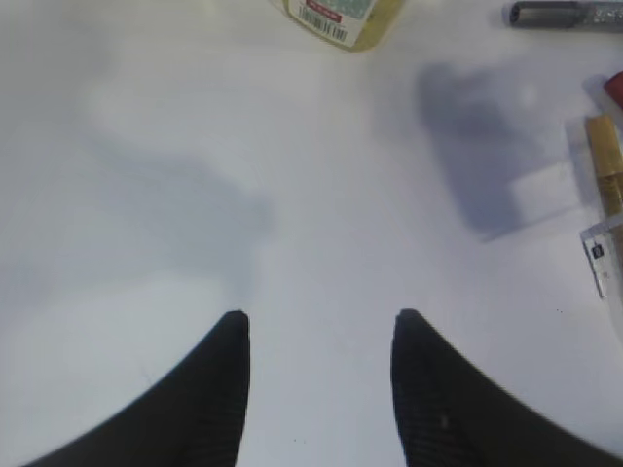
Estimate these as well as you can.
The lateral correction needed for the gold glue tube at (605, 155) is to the right.
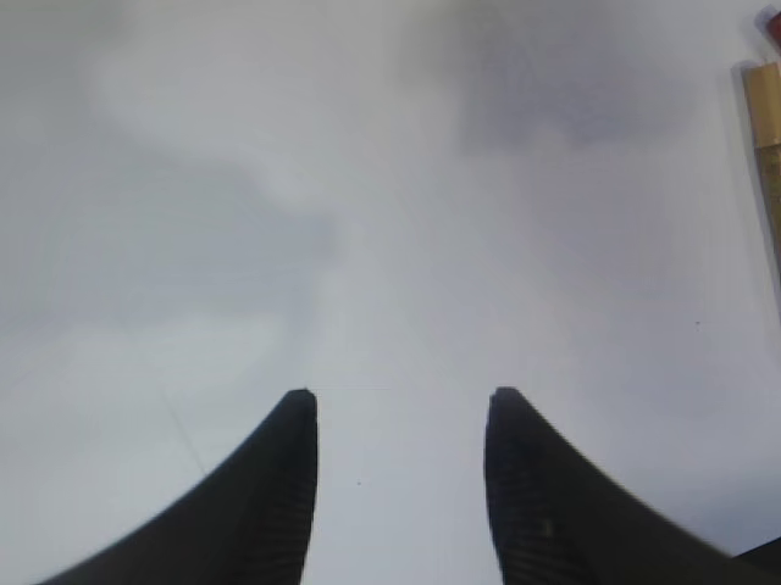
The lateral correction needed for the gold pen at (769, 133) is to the right.
